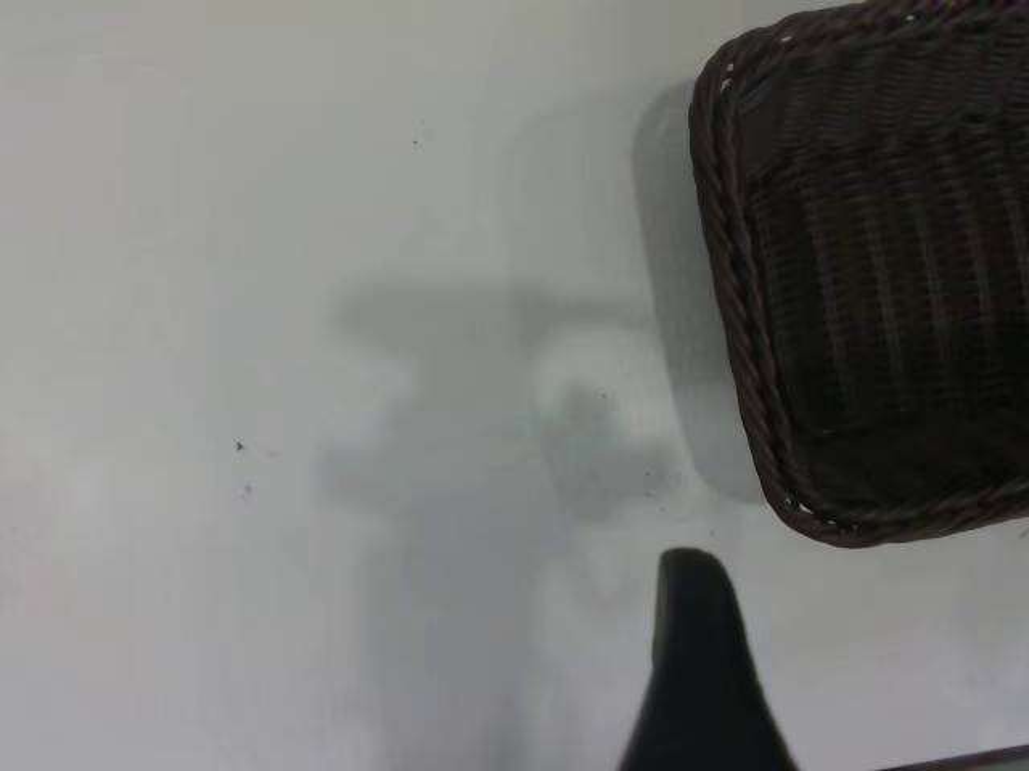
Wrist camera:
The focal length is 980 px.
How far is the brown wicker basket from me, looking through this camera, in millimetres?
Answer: 455 mm.
